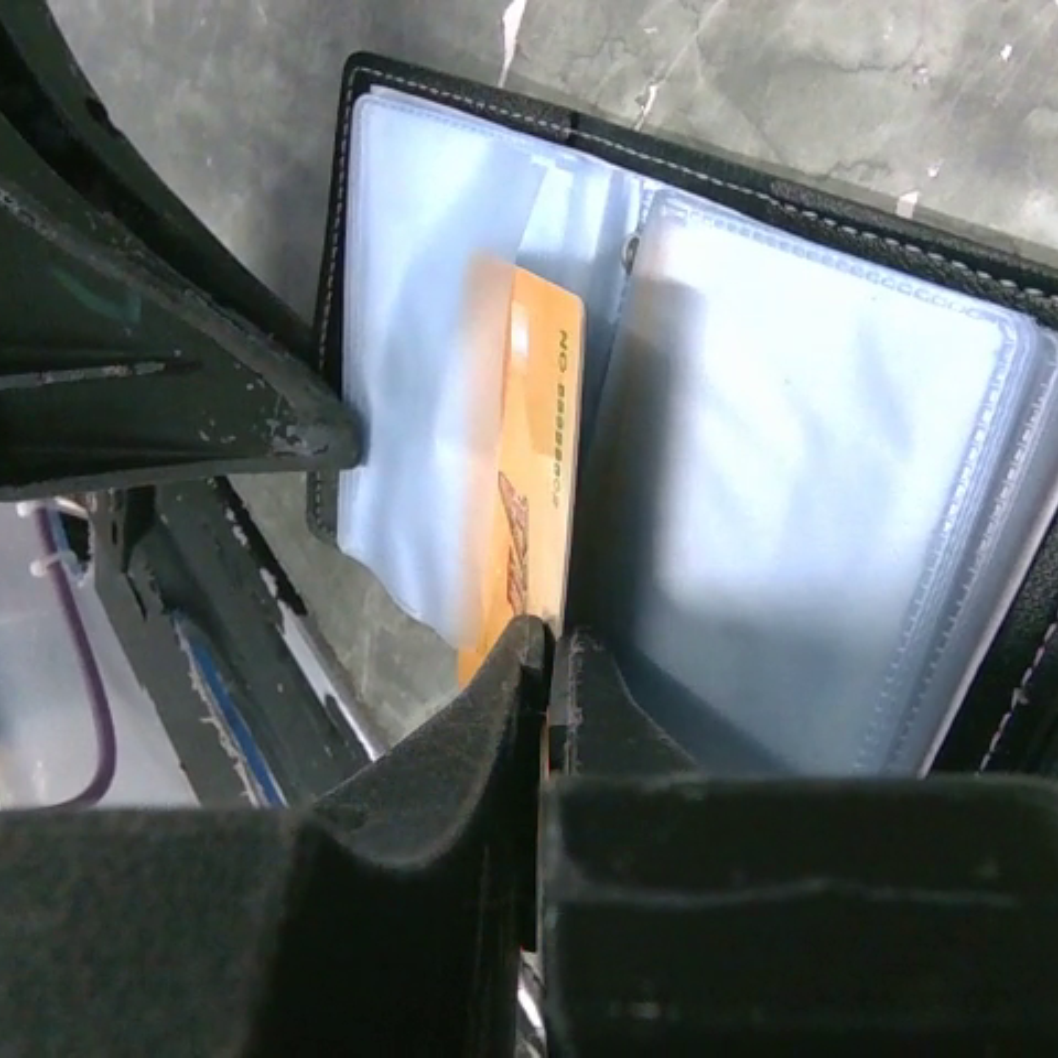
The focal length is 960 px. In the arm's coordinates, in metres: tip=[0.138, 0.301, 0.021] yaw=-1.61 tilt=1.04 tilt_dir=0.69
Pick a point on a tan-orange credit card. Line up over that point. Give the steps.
Tan-orange credit card: pixel (521, 563)
Spot straight below the gripper: (634, 626)
Gap right in the image ≈ -0.012 m
Gap up in the image ≈ 0.011 m
Image right, in the arm's axes = (cos(yaw), sin(yaw)) = (cos(-1.61), sin(-1.61)) = (-0.039, -0.999)
Image up, in the arm's axes = (-sin(yaw), cos(yaw)) = (0.999, -0.039)
Move = gap right × image right + gap up × image up = -0.012 × (-0.039, -0.999) + 0.011 × (0.999, -0.039) = (0.011, 0.012) m
New position = tip + move = (0.138, 0.301) + (0.011, 0.012) = (0.149, 0.313) m
Length of the move = √(0.011² + 0.012²) = 0.016 m
Lined up to begin with (within 0.02 m)? 0.016 < 0.02, so yes
